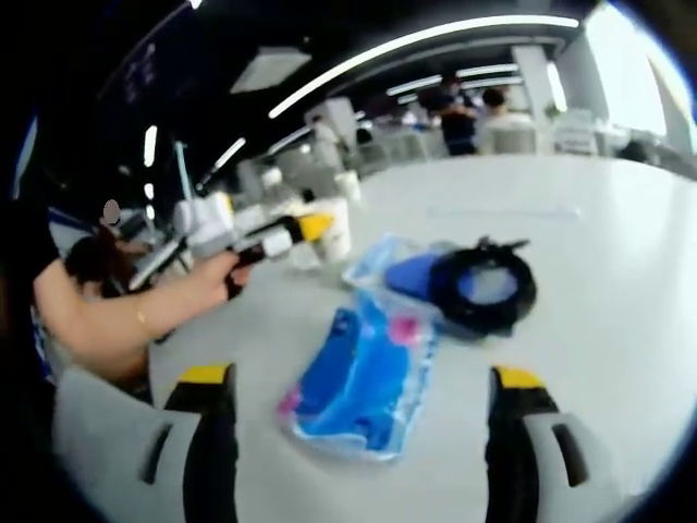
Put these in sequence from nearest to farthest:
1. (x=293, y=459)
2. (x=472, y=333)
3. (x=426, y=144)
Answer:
(x=293, y=459) → (x=472, y=333) → (x=426, y=144)

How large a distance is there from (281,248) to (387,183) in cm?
60.6

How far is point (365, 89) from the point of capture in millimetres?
3767

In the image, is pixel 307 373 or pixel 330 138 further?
pixel 330 138

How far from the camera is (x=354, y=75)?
3.573 metres

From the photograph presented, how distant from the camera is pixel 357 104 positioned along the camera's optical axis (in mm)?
3965

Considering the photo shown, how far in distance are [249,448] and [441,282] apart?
0.770ft

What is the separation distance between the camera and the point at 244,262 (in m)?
0.249

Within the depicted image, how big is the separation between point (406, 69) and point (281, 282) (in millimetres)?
5227

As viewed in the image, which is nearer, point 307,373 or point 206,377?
point 206,377

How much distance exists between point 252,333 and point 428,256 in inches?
10.03

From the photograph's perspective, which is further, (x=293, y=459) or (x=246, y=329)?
(x=246, y=329)

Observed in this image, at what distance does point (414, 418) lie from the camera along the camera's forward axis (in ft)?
0.435

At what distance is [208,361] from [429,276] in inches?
12.33

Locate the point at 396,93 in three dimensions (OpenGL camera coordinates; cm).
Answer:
(79.3, 354.3, -377.5)

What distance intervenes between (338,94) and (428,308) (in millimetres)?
5077

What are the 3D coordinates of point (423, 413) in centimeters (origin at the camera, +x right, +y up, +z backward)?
(4.6, -10.5, -13.5)

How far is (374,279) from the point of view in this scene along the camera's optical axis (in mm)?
285

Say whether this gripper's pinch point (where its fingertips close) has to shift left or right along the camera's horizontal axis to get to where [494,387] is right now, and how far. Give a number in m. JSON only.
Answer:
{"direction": "right", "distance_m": 0.048}

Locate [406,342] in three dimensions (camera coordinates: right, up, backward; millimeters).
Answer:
(40, -65, -182)

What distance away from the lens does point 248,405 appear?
0.593 ft

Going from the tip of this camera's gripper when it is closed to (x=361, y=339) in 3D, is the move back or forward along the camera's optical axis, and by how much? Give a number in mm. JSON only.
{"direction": "forward", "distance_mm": 39}

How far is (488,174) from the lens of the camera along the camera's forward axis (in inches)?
20.84

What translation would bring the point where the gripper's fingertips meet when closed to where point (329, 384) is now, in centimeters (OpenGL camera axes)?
(-3.3, -3.5, -3.1)

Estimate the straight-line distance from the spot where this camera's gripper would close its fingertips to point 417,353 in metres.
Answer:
0.059

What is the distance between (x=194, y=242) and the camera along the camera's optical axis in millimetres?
212

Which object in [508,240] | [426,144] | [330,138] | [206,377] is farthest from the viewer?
[330,138]
